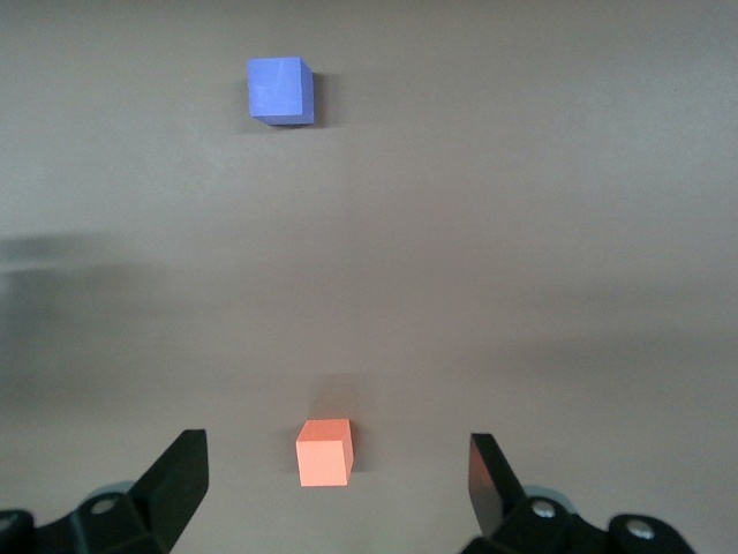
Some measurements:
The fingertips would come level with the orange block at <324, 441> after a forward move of 15 inches.
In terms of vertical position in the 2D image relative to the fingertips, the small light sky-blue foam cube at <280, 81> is further up.
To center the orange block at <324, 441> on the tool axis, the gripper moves 2 inches to the left and 7 inches down.
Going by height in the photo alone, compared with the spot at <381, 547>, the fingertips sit higher.
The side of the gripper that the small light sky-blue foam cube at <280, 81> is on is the left.
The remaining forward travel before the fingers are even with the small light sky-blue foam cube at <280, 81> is 14 inches.
